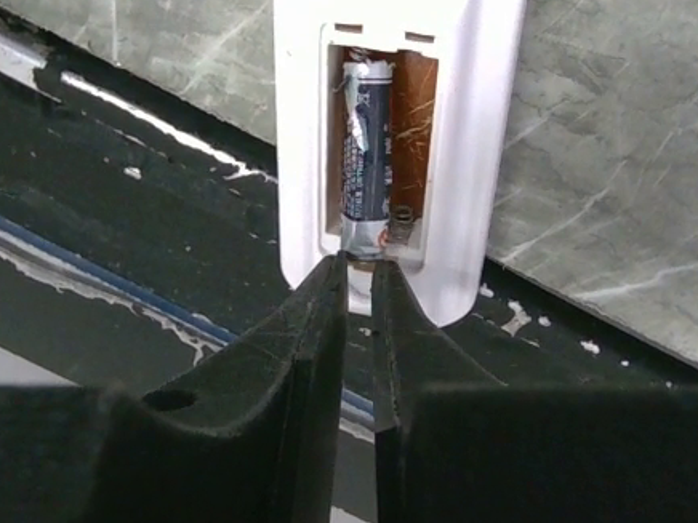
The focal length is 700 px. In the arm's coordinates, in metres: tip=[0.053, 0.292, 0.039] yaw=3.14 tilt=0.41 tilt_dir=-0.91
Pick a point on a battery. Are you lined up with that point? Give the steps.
Battery: pixel (365, 163)
Spot straight below the gripper: (393, 199)
Offset right in the image ~ 0.000 m
Offset up in the image ~ 0.024 m
Image right, in the arm's axes = (cos(yaw), sin(yaw)) = (cos(3.14), sin(3.14)) = (-1.000, 0.002)
Image up, in the arm's axes = (-sin(yaw), cos(yaw)) = (-0.002, -1.000)
Move = offset right * image right + offset up * image up = 0.000 * (-1.000, 0.002) + 0.024 * (-0.002, -1.000) = (0.000, -0.024) m
Target = tip + move = (0.053, 0.292) + (0.000, -0.024) = (0.053, 0.268) m
Length of the move = sqrt(0.000**2 + (-0.024)**2) = 0.024 m
Lined up (within 0.02 m)? 0.024 >= 0.02, so no
